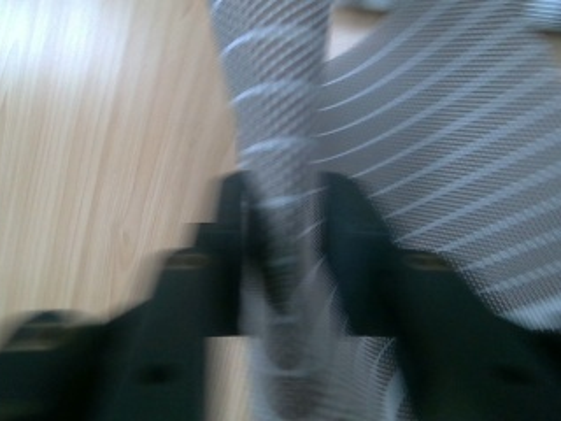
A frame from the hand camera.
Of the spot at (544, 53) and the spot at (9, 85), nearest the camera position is the spot at (544, 53).
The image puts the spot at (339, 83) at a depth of 0.209 metres.
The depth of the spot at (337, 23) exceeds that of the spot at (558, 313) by 0.034 metres.
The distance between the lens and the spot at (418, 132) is 0.196 metres.
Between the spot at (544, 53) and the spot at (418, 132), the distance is 0.061 metres.
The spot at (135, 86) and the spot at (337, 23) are 0.143 metres apart.
